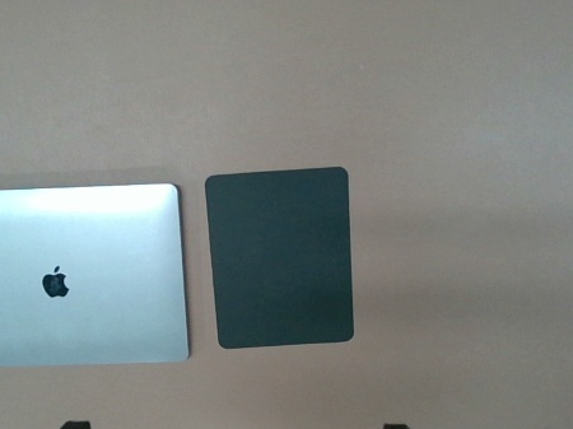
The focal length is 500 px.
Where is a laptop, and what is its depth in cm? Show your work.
Pixel: (64, 275)
Endpoints: (47, 188), (54, 365)
Apparent size = √((54 − 47)² + (365 − 188)²) = 177 px
Real size ≈ 21.2 cm
Distance = focal length × real size / apparent size = 500 × 21.2 / 177 = 59.9 cm
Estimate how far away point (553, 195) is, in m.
0.573
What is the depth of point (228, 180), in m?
0.562
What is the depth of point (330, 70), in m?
0.545
